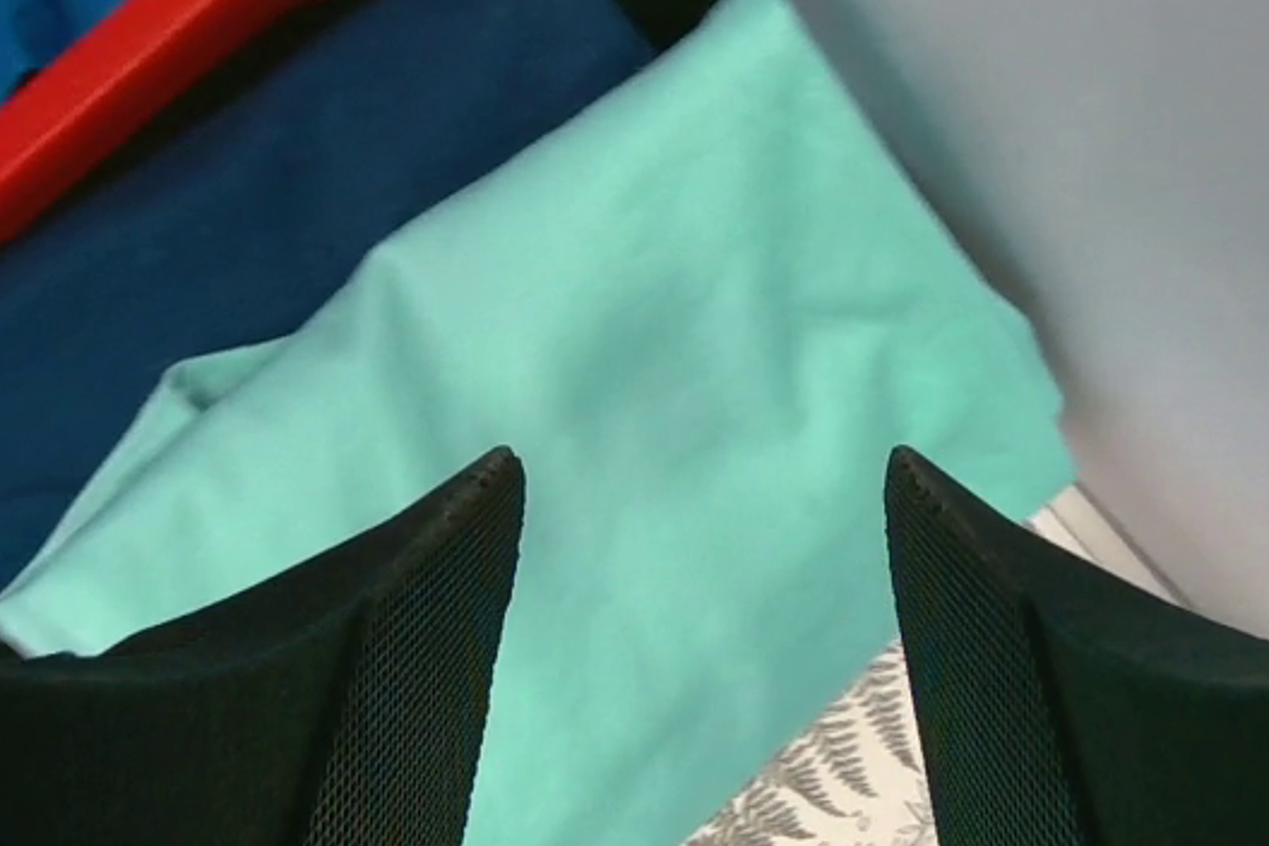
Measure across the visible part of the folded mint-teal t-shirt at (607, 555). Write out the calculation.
True span ≈ 17.6 cm
Endpoints: (353, 275), (781, 747)
Span in the image = √((781 − 353)² + (747 − 275)²) = 637 px
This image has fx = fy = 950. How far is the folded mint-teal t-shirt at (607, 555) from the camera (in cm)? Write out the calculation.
Depth = focal length × true span / span in the image = 950 × 17.6 / 637 = 26.2 cm
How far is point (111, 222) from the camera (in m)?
0.248
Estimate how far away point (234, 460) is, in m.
0.243
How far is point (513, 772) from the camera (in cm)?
24.8
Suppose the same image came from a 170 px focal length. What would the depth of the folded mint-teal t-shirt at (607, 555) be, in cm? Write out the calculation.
Depth = focal length × true span / span in the image = 170 × 17.6 / 637 = 4.7 cm
